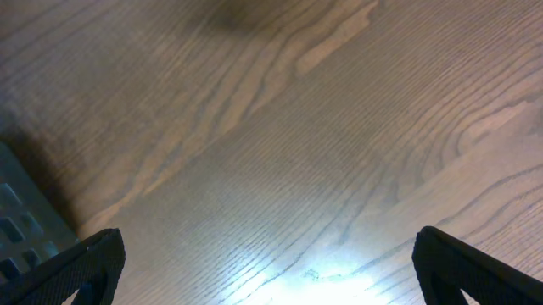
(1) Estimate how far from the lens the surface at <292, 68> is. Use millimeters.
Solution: Looks like 307 millimeters.
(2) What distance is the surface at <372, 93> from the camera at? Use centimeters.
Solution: The surface at <372, 93> sits about 30.6 centimeters away.
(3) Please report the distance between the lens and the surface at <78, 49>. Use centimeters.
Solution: The surface at <78, 49> sits about 31.2 centimeters away.
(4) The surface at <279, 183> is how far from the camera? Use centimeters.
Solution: Approximately 31.1 centimeters.
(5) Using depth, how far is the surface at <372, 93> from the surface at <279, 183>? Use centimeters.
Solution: Somewhere around 14.4 centimeters.
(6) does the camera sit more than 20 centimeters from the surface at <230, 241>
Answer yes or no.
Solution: Yes
